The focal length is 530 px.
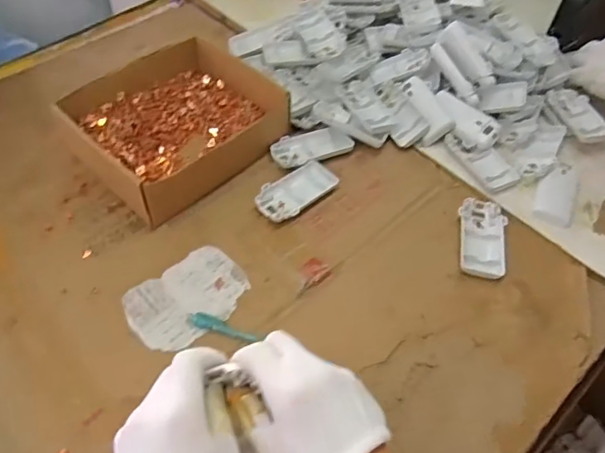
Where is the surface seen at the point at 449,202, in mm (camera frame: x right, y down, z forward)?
(167, -28, 617)

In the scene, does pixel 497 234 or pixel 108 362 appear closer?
pixel 108 362

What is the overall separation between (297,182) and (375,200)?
0.092 m

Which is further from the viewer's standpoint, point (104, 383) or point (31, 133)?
point (31, 133)

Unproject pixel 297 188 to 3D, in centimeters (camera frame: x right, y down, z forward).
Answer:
(-0.6, -4.2, 59.9)

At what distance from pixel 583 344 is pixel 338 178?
0.295 metres

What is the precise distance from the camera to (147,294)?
0.517 metres

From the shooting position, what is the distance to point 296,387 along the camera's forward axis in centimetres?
32.3

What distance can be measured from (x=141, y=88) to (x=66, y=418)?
1.332ft

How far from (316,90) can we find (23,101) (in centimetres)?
37.4

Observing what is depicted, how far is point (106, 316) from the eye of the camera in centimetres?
50.0

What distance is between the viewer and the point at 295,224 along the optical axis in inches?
22.89

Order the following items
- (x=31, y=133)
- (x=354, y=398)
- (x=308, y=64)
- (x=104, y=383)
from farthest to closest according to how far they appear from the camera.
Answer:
1. (x=308, y=64)
2. (x=31, y=133)
3. (x=104, y=383)
4. (x=354, y=398)

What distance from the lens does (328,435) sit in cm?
32.0

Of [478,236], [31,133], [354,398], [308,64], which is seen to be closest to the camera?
[354,398]

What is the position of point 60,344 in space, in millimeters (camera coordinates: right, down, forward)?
(-220, 107, 478)

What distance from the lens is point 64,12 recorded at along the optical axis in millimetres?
2204

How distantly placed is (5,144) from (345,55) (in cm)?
44.9

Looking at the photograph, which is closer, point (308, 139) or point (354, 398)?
point (354, 398)

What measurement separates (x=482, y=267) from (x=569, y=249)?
10.3cm

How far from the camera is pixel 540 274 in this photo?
1.834ft

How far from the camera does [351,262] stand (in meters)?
0.556

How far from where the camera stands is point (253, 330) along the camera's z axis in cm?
49.8
